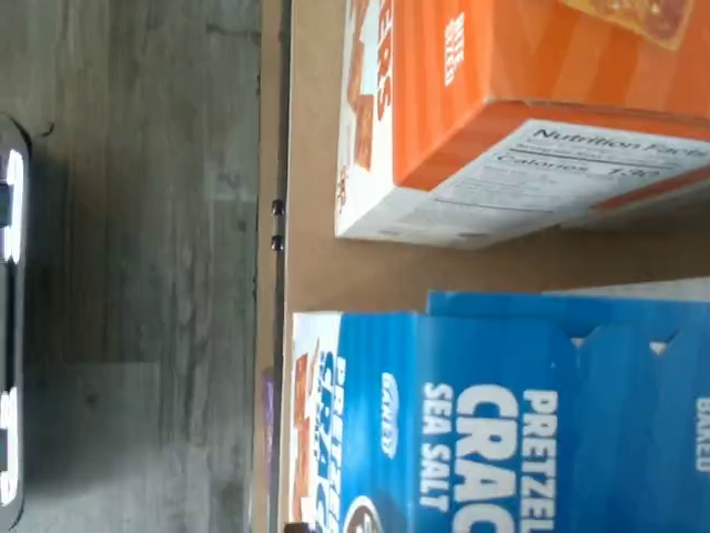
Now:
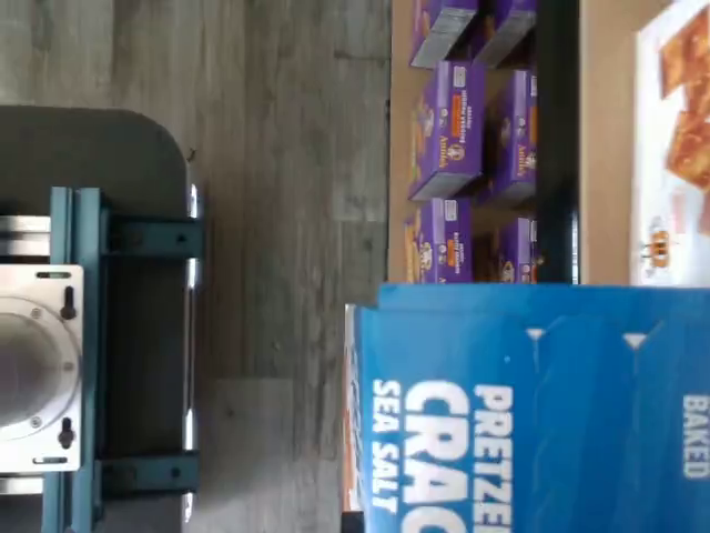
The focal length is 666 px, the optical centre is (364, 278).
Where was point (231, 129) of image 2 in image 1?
[94, 101]
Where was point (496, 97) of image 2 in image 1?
hidden
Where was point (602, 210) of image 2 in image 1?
[313, 149]
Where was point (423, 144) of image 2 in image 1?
hidden
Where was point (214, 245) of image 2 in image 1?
[74, 222]
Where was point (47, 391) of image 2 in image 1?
out of view
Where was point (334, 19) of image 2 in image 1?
out of view
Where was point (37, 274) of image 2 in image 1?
out of view
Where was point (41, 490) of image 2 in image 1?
out of view
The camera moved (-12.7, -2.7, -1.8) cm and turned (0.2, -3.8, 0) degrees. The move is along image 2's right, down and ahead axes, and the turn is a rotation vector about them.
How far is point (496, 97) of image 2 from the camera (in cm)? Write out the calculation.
Match in image 1: hidden, so can't triangulate
Estimated depth ≈ 89.3 cm
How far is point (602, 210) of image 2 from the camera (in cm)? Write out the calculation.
Match in image 1: (313, 149)
Lens distortion: small
Without the rotation = (313, 149) rotated by (-0.2, 3.8, 0) degrees = (357, 152)
Disparity in x = 357 - 602 = -245 px
Pixels from centre = 357 - 364 = -7 px
Depth = (focal length × move right - pixels from centre × move ahead) / disparity = (666 × (-12.7) - (-7) × (-1.8)) / (-245) = (-8458.2 - 12.6) / (-245) = -8470.8 / (-245) = 34.6 cm
